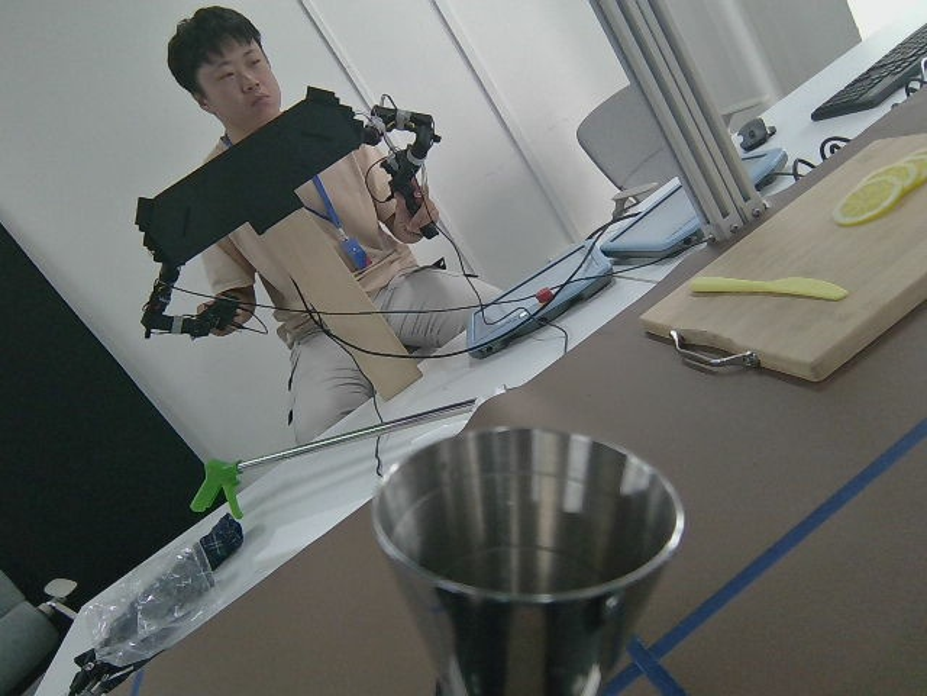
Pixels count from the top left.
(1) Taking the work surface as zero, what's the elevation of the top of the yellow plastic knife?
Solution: Approx. 27mm.
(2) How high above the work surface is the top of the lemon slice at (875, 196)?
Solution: Approx. 30mm.
